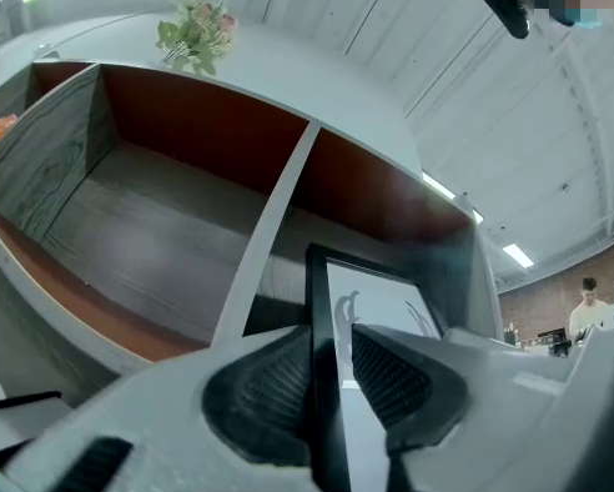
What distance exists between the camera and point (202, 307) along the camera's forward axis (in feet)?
0.61

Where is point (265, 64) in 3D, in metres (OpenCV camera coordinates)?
(-0.158, -0.604, 0.473)

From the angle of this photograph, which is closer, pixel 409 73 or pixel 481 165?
pixel 409 73

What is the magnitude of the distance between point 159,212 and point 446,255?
399 millimetres

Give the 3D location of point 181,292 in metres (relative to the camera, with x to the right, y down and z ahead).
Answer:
(-0.135, 0.051, 0.184)

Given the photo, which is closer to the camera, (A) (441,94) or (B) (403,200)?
(B) (403,200)

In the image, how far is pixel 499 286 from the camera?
3526 mm

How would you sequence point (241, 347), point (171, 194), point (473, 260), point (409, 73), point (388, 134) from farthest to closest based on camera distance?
point (409, 73)
point (388, 134)
point (171, 194)
point (473, 260)
point (241, 347)

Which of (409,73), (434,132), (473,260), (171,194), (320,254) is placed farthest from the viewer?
(434,132)

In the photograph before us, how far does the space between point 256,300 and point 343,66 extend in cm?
124.5

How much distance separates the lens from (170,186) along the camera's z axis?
0.22 metres

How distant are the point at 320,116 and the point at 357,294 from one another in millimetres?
454

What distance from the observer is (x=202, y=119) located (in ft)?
0.57

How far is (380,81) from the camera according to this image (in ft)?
2.99

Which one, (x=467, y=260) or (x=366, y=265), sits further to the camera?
(x=467, y=260)

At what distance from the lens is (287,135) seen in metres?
0.17

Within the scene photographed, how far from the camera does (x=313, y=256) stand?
160 mm

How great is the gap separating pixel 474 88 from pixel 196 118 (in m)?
1.98

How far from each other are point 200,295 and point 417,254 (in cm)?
33.0

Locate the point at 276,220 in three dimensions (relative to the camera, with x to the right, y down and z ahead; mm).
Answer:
(-17, -14, 104)

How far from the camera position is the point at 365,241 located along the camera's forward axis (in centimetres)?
29.0

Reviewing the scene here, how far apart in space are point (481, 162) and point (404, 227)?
215.0 centimetres

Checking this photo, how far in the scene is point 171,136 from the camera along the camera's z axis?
202mm
